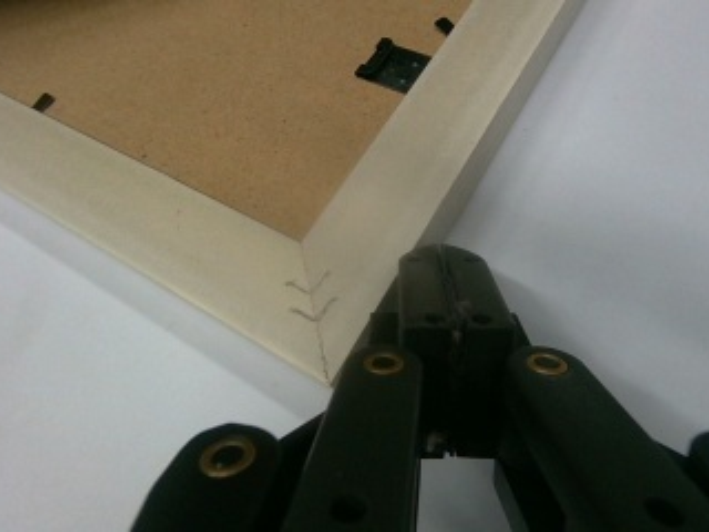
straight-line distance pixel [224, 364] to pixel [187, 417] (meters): 0.013
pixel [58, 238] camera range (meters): 0.145
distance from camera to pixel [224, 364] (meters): 0.105
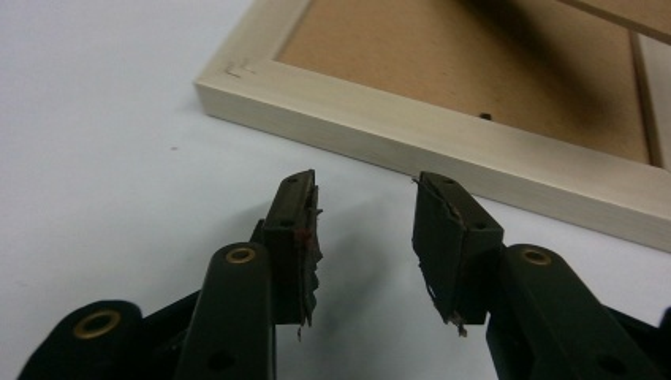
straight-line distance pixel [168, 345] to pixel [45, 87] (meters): 0.154
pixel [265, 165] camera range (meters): 0.140
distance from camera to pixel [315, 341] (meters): 0.110
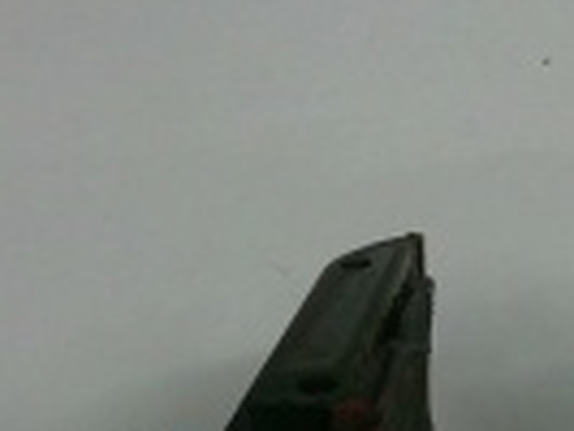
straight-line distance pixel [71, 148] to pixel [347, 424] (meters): 0.118
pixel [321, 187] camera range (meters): 0.169
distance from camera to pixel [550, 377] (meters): 0.141
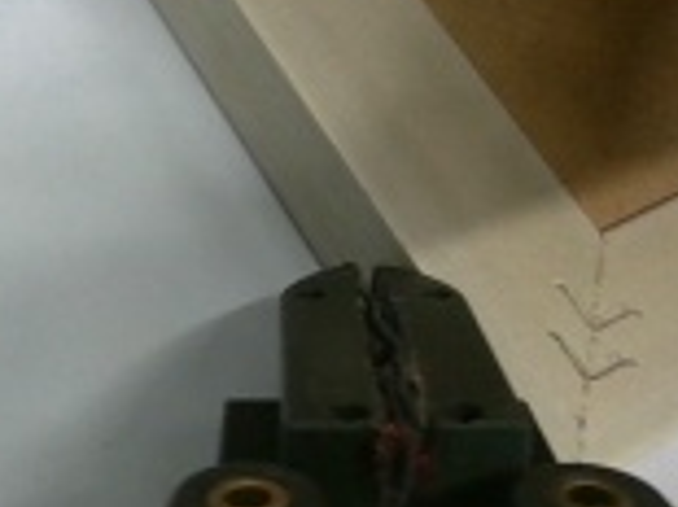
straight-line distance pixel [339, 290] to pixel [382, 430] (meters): 0.023
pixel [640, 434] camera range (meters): 0.100
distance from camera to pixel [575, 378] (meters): 0.100
